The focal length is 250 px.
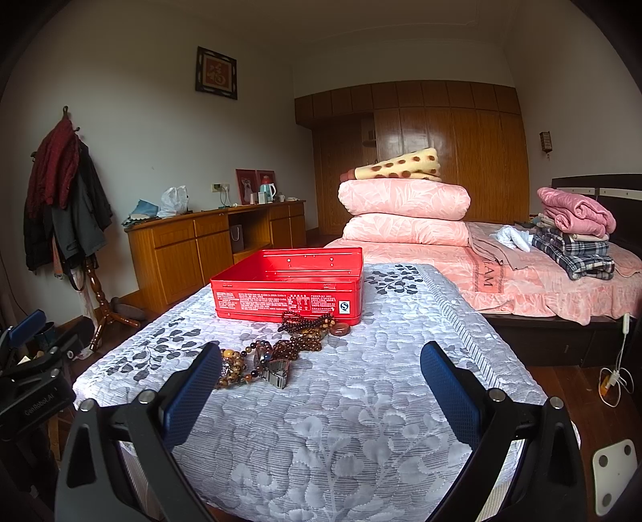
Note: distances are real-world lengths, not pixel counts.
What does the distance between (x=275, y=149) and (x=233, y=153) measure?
89.7cm

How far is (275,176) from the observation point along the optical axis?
130.04 inches

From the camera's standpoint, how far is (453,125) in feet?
8.741

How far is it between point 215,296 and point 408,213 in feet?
3.149

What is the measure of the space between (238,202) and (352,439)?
2.893 m

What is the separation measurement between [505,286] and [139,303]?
93.84 inches

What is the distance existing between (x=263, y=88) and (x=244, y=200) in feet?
6.010

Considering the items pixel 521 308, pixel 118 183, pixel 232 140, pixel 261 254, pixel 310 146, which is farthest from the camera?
pixel 310 146

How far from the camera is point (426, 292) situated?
0.437 metres

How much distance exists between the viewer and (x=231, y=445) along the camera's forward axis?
0.510 feet

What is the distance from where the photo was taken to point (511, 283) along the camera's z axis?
74.4 cm

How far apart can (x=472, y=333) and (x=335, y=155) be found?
430.5cm

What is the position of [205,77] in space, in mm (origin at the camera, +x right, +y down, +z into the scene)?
(-1276, -2165, 1850)

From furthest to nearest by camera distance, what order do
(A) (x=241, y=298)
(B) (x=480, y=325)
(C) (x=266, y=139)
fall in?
(C) (x=266, y=139) > (A) (x=241, y=298) > (B) (x=480, y=325)

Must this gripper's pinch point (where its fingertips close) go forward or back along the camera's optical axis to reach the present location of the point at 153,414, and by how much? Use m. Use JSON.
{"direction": "back", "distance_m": 0.075}

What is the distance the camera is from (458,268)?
0.841 meters

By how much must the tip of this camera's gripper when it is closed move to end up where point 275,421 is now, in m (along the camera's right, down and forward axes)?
(-0.040, 0.091, 0.054)

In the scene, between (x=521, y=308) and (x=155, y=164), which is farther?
(x=155, y=164)

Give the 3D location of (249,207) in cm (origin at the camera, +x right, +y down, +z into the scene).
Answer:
(-66.9, -62.2, 219.2)

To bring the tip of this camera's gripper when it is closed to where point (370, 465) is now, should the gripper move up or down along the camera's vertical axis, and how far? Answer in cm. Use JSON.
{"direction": "down", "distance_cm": 10.1}

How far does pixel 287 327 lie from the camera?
32.8cm

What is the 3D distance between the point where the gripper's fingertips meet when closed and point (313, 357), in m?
0.168

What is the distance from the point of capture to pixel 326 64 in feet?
10.004

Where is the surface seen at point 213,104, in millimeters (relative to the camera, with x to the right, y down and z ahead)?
(-1208, -1892, 2087)

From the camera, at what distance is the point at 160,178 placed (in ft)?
5.693

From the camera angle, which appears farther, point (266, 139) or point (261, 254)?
point (266, 139)

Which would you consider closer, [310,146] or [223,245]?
[223,245]
